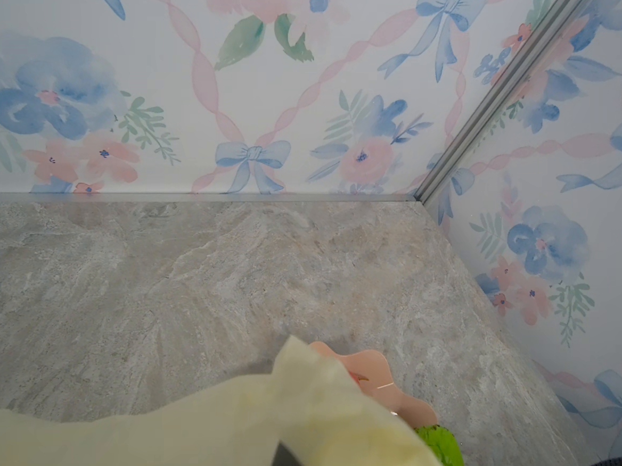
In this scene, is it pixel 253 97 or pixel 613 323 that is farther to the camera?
pixel 613 323

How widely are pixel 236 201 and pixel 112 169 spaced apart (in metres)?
0.211

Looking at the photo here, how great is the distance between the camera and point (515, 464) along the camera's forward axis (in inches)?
21.70

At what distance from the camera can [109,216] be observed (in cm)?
54.2

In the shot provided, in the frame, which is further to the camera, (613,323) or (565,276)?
(565,276)

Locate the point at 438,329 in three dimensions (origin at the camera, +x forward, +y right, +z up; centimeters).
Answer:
(66.6, 23.5, -16.7)

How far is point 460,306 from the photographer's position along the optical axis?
2.401 ft

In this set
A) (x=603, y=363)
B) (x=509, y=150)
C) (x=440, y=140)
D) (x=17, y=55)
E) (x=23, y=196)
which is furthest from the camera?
(x=440, y=140)

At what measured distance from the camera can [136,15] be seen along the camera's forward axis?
0.432 m

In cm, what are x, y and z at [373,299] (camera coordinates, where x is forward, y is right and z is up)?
(64.9, 11.2, -11.4)

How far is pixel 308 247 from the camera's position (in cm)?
66.6

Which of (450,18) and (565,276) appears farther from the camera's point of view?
(565,276)

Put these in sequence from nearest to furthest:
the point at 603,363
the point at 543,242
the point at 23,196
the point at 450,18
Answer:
1. the point at 23,196
2. the point at 450,18
3. the point at 603,363
4. the point at 543,242

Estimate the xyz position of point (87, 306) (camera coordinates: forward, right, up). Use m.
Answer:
(0.450, -0.283, -0.086)

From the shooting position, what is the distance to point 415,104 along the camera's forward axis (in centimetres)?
73.4

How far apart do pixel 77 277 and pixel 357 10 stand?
0.532 meters

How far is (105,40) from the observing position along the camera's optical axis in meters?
0.436

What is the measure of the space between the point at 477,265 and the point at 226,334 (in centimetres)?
63.6

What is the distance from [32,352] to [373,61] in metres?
0.621

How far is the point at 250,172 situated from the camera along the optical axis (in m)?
0.685

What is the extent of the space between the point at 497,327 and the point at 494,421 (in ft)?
0.667

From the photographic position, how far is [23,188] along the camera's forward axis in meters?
0.523

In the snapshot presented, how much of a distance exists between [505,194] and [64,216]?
84.3cm
